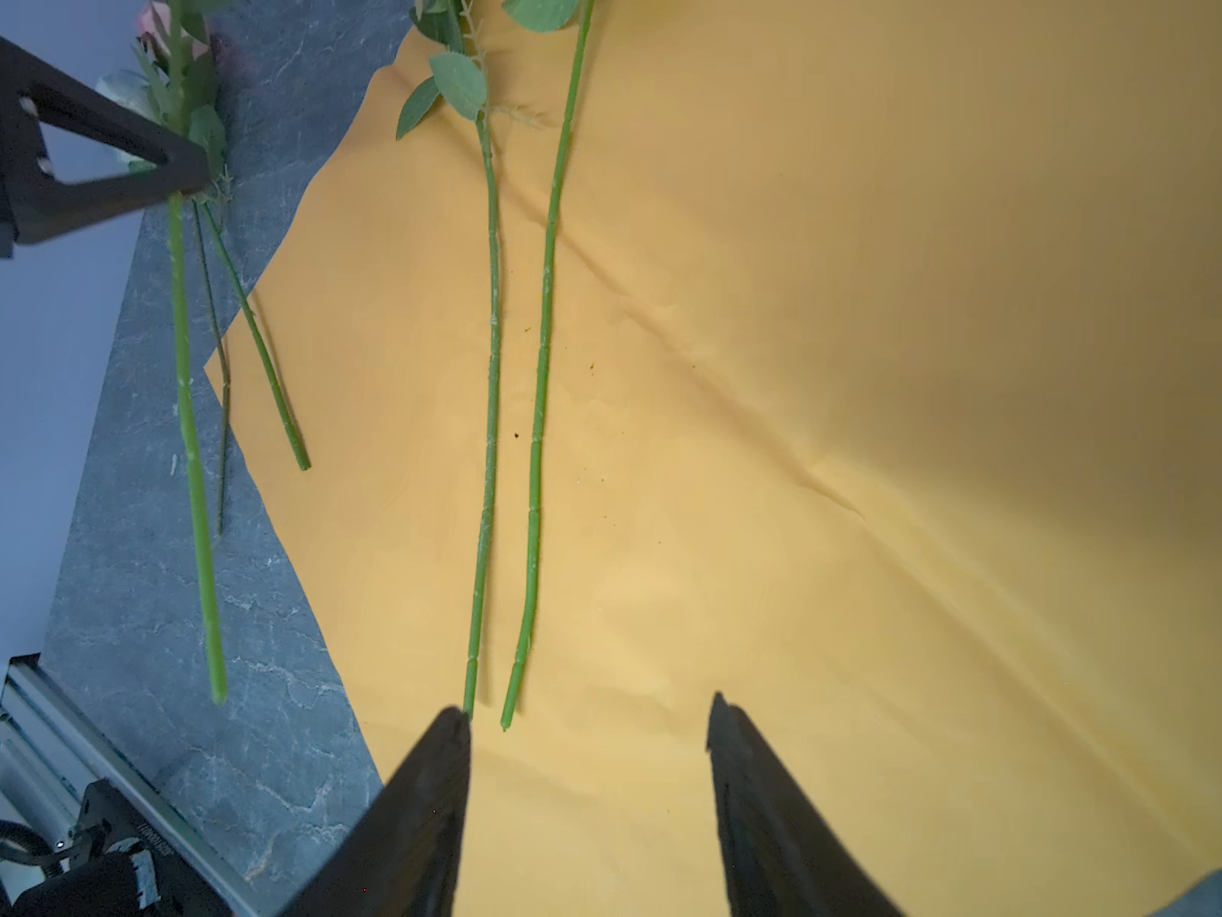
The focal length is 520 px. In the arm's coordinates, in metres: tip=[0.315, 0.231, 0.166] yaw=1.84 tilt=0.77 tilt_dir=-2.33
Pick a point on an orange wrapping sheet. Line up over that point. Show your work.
Orange wrapping sheet: at (929, 441)
Going straight down, the gripper lands at: (734, 617)
Offset right in the picture ≈ 0.080 m
Offset up in the picture ≈ 0.068 m
Picture right, in the arm's axes = (cos(yaw), sin(yaw)) = (cos(1.84), sin(1.84)) = (-0.266, 0.964)
Picture up, in the arm's axes = (-sin(yaw), cos(yaw)) = (-0.964, -0.266)
Move = offset right × picture right + offset up × picture up = 0.080 × (-0.266, 0.964) + 0.068 × (-0.964, -0.266) = (-0.087, 0.059) m
New position = tip + move = (0.315, 0.231) + (-0.087, 0.059) = (0.228, 0.290) m
Distance to move = √((-0.087)² + 0.059²) = 0.105 m
Lined up already (within 0.02 m)? 0.105 ≥ 0.02, so no
